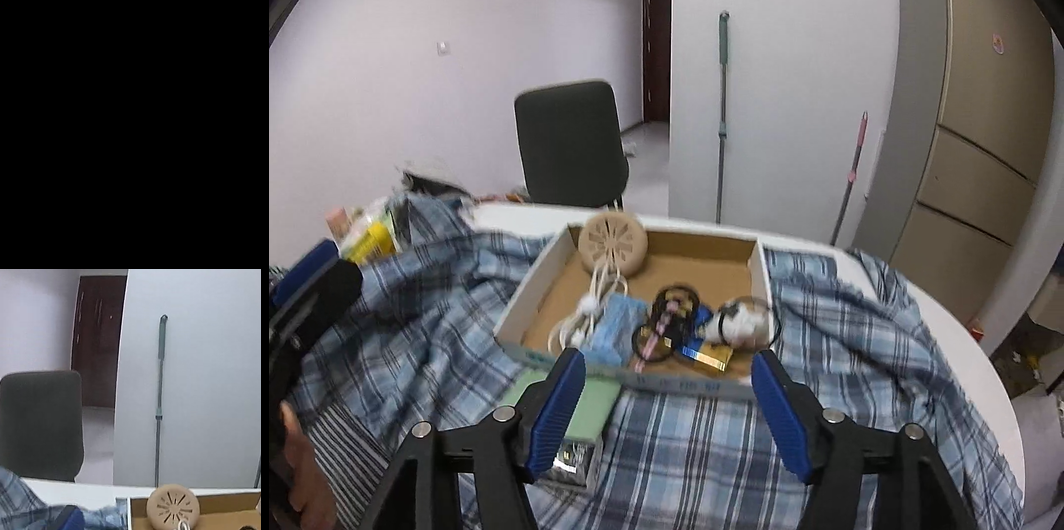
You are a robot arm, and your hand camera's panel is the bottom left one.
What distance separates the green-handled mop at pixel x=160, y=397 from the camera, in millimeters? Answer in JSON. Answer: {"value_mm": 1423}
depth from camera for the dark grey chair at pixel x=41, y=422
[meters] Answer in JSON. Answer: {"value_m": 1.031}
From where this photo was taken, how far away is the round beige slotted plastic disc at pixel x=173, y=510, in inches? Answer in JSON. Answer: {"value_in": 14.2}
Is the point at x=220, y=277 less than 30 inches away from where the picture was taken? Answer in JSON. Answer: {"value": false}
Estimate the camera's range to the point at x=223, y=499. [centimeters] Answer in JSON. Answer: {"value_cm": 39.4}
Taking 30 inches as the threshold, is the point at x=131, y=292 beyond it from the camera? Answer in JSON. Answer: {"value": true}
